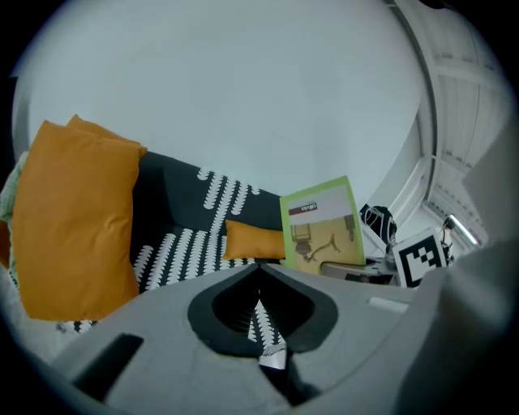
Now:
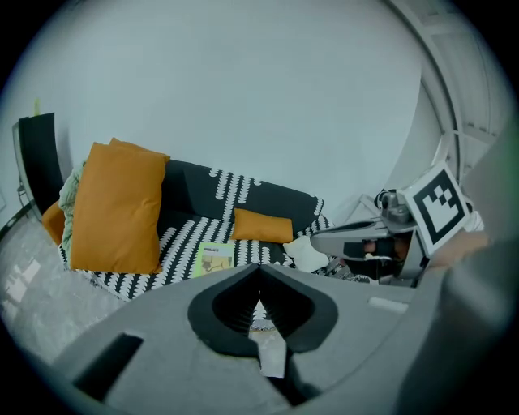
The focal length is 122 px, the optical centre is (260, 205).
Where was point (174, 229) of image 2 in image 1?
[151, 249]
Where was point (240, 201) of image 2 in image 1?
[234, 212]
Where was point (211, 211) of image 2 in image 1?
[197, 223]
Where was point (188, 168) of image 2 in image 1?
[169, 166]
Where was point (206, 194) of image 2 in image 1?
[192, 202]
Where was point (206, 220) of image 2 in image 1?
[189, 232]
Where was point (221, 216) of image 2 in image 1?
[209, 227]
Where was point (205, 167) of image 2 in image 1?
[193, 166]
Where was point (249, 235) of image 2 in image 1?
[245, 254]
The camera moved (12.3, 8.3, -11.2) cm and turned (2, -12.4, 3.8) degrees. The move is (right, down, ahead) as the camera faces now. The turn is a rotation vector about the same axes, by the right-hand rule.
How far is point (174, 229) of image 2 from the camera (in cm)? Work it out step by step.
Same point in image 1: (151, 249)
Lens distortion: too large to triangulate
Estimated depth ~ 56.5 cm
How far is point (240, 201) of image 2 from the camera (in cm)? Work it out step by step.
Same point in image 1: (234, 212)
Lens distortion: small
With the camera's turn undone = (234, 212) rotated by (-2, 12.4, -3.8) degrees = (261, 217)
Shift in x = 261 - 240 = 21 px
Pixels from centre = 261 - 260 = 1 px
Depth = (focal length * move right - pixels from centre * move ahead) / shift = (122 * 12.3 - 1 * (-11.2)) / 21 = (1500.6 - (-11.2)) / 21 = 1511.8 / 21 = 72.0 cm
